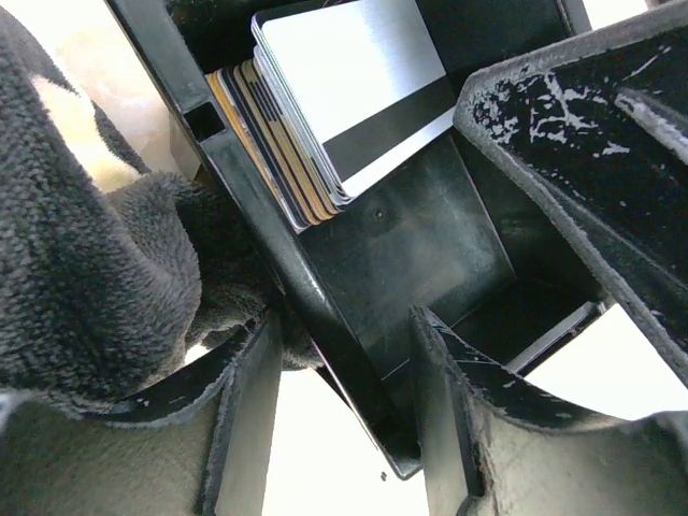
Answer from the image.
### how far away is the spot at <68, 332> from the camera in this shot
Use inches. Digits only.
2.8

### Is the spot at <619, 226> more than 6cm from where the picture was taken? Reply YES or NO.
YES

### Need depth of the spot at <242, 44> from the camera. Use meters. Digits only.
0.139

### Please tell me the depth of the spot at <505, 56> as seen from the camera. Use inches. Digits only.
6.0

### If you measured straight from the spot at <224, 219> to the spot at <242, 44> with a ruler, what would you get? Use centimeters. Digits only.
6.0

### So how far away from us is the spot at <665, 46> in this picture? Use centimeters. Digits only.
6.6

